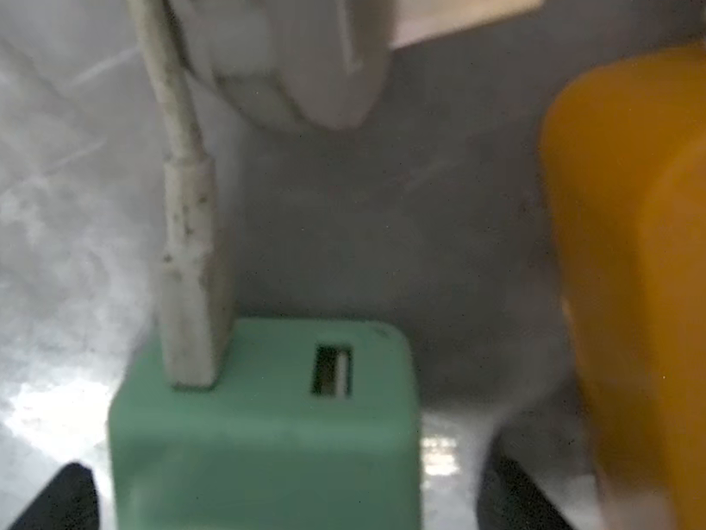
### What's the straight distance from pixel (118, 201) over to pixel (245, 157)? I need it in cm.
About 2.2 cm, straight-line.

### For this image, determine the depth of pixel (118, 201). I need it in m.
0.089 m, roughly.

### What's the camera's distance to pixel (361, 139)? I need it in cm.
Roughly 8.5 cm from the viewpoint.

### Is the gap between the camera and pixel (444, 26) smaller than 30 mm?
no

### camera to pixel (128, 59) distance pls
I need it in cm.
About 8.1 cm from the camera.

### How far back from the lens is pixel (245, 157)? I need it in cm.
Pixel (245, 157) sits about 8.6 cm away.

